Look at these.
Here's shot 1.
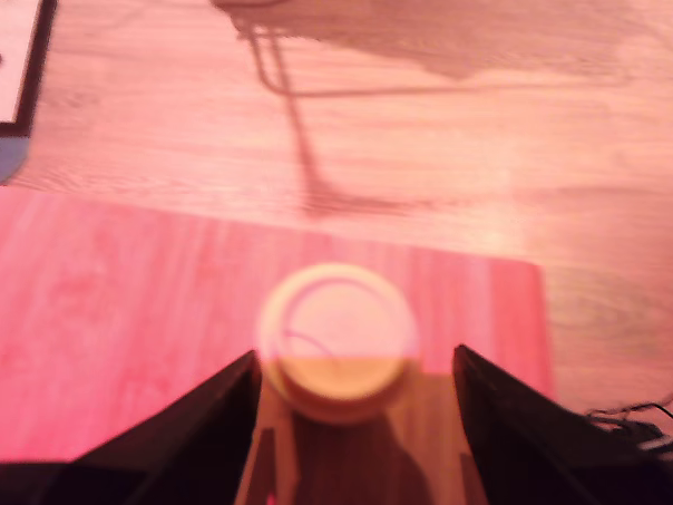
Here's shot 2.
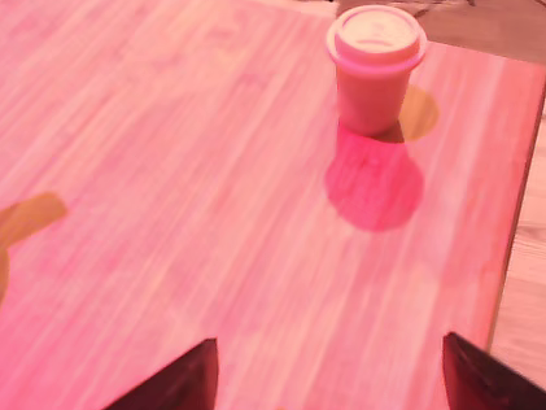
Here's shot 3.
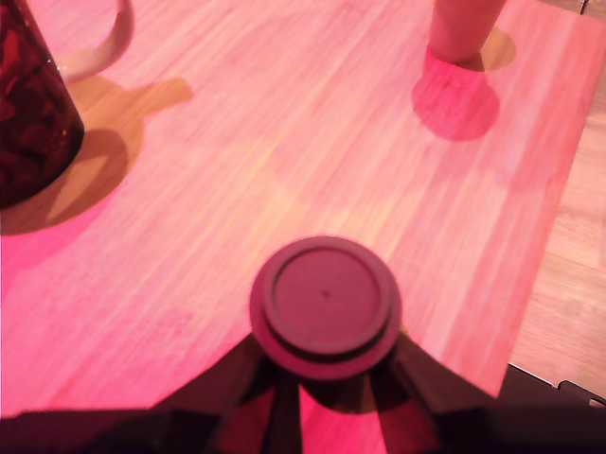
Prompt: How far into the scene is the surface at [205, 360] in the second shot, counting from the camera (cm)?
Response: 11.7 cm

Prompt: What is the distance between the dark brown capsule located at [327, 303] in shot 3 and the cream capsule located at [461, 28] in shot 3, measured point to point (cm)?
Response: 14.6 cm

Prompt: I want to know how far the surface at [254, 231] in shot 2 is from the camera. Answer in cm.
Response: 21.0 cm

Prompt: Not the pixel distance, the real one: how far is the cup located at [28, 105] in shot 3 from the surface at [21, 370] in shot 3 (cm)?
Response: 8.3 cm

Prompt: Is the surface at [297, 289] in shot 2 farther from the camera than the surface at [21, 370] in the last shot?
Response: yes

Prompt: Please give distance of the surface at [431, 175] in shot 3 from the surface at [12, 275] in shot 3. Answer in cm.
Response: 15.3 cm

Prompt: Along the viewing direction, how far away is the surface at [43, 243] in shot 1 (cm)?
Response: 15.6 cm

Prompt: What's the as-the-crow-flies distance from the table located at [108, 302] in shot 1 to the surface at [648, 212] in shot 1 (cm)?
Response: 123.5 cm

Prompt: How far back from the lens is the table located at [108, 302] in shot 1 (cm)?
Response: 15.0 cm

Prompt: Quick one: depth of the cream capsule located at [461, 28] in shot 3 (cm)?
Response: 18.2 cm

